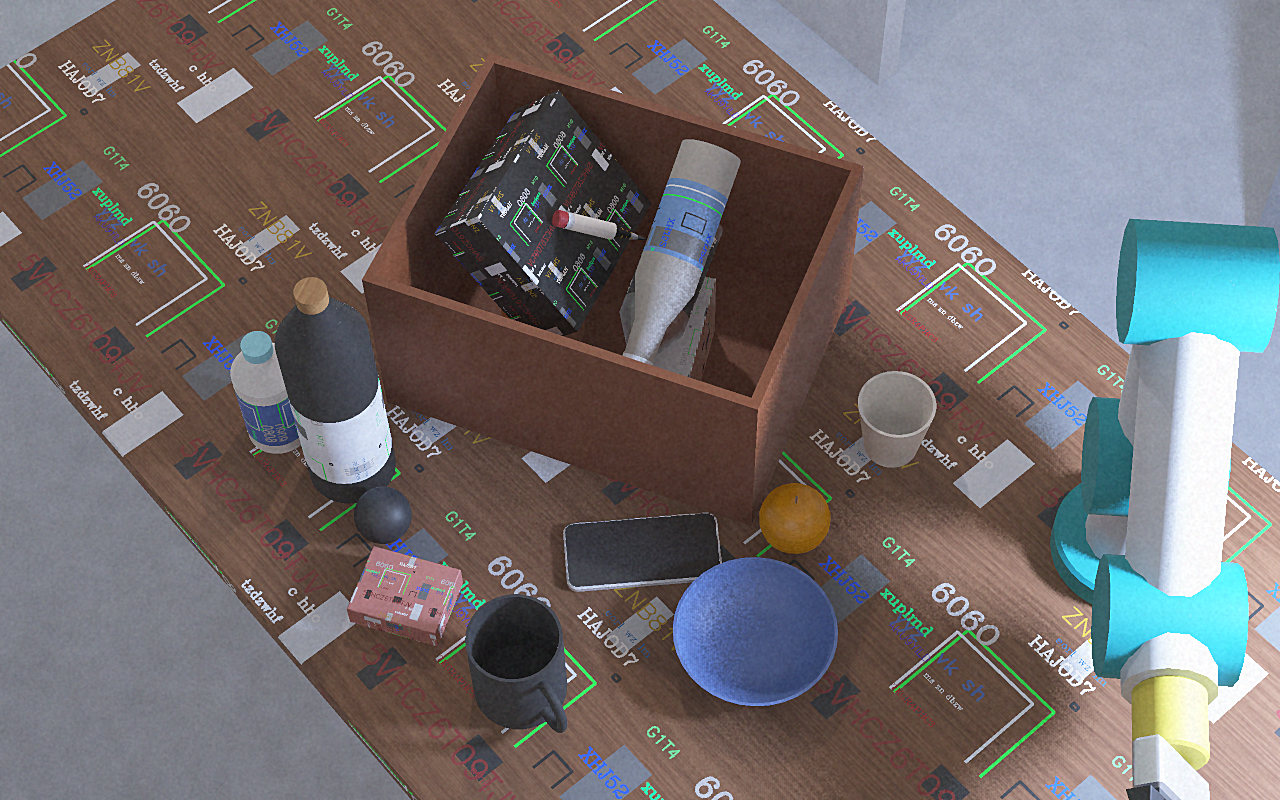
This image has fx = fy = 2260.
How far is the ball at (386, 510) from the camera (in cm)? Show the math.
Actual size ≈ 5.5 cm
Edges: (362, 535), (402, 495)
Size in the image = √((402 - 362)² + (535 - 495)²) = 57 px
Depth = focal length × actual size / size in the image = 2260 × 5.5 / 57 = 218.1 cm
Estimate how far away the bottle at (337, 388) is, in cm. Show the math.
Actual size ≈ 8.5 cm
Edges: (289, 399), (378, 379)
Size in the image = √((378 - 289)² + (399 - 379)²) = 91 px
Depth = focal length × actual size / size in the image = 2260 × 8.5 / 91 = 211.1 cm
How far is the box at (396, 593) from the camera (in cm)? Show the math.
Actual size ≈ 9.6 cm
Edges: (358, 582), (451, 609)
Size in the image = √((451 - 358)² + (609 - 582)²) = 97 px
Depth = focal length × actual size / size in the image = 2260 × 9.6 / 97 = 223.7 cm
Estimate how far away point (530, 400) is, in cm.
221.0
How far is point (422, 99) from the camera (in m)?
2.542
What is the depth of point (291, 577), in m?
2.224
